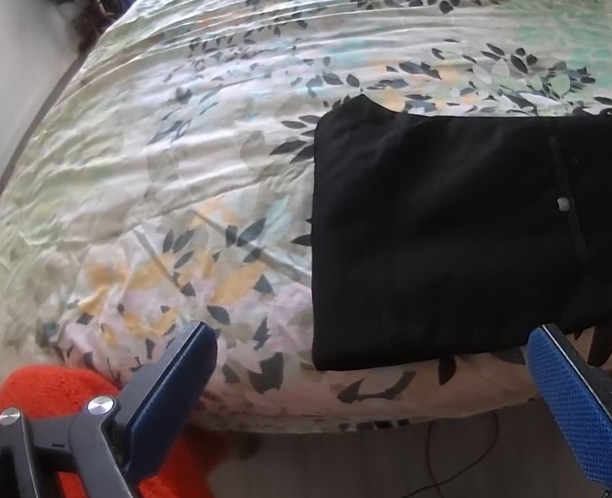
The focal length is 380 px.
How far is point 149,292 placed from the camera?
339mm

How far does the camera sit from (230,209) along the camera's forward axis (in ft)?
1.195

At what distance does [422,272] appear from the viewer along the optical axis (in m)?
0.244

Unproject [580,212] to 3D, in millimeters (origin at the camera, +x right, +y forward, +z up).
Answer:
(205, 227, 25)

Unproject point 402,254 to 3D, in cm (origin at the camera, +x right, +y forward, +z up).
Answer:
(6.7, 25.5, -0.4)

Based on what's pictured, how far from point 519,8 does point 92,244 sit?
2.587ft

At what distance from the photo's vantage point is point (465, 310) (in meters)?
0.224

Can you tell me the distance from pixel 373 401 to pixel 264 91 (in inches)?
15.61

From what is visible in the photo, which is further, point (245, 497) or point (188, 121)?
point (245, 497)

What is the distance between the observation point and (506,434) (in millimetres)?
564

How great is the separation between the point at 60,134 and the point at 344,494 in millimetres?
846

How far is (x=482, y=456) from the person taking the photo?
1.832 ft

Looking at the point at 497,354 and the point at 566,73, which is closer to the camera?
the point at 497,354

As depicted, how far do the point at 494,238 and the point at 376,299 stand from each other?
0.096 meters

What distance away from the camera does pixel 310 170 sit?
14.61 inches

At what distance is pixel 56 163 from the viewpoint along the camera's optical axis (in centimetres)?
53.5

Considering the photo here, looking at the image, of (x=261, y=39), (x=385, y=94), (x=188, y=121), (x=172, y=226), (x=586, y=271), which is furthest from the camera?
(x=261, y=39)

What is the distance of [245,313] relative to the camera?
11.88 inches

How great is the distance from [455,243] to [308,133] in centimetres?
22.3

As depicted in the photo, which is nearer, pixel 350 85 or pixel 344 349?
pixel 344 349

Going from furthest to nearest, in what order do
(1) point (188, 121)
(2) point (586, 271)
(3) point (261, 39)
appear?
(3) point (261, 39), (1) point (188, 121), (2) point (586, 271)

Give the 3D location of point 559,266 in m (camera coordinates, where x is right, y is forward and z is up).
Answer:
(0.174, 0.218, -0.016)

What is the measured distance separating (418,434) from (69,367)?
0.578 m
